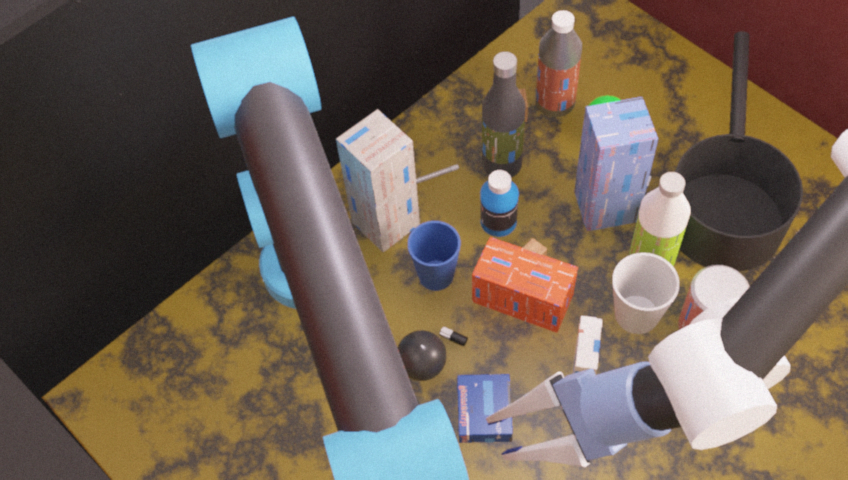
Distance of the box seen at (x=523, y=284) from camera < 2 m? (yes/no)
yes
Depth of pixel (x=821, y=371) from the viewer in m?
~1.40 m
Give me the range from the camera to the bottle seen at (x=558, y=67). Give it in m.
~1.53 m
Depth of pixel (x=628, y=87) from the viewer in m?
~1.66 m
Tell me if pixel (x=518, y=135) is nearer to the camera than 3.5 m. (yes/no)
yes
